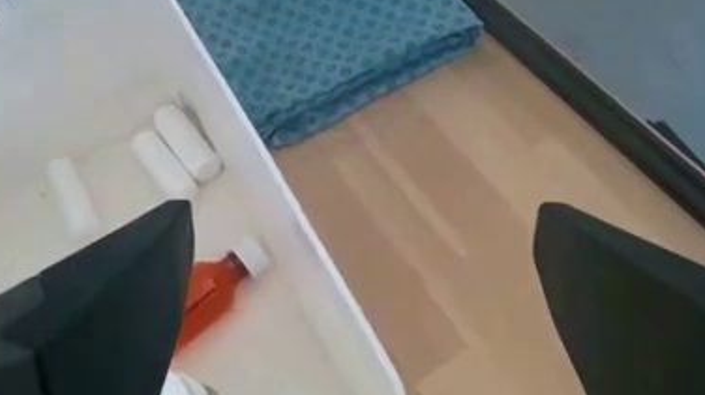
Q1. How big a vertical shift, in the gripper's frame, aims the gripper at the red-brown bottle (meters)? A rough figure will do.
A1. down 0.21

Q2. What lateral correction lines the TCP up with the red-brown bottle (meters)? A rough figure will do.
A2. left 0.08

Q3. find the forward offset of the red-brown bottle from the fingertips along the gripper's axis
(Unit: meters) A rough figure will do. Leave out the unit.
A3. 0.28

